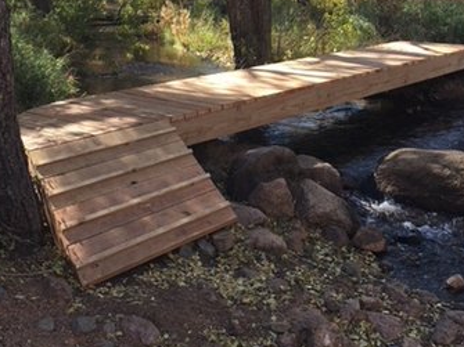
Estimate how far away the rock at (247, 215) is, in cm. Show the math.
Opposite edges: (233, 209), (268, 220)
True size ≈ 25.2 cm
Size in the image = √((268 − 233)² + (220 − 209)²) = 37 px
Focal length ≈ 680 px
Depth = focal length × true size / size in the image = 680 × 25.2 / 37 = 463.1 cm
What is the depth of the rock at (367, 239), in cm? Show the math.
Opposite edges: (352, 240), (386, 240)
True size ≈ 24.6 cm
Size in the image = 386 − 352 = 34 px
Depth = focal length × true size / size in the image = 680 × 24.6 / 34 = 492.0 cm
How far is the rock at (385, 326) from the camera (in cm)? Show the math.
Opposite edges: (368, 330), (405, 330)
True size ≈ 20.1 cm
Size in the image = 405 − 368 = 37 px
Depth = focal length × true size / size in the image = 680 × 20.1 / 37 = 369.4 cm
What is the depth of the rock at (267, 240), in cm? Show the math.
Opposite edges: (248, 235), (287, 248)
True size ≈ 26.3 cm
Size in the image = √((287 − 248)² + (248 − 235)²) = 41 px
Depth = focal length × true size / size in the image = 680 × 26.3 / 41 = 436.2 cm
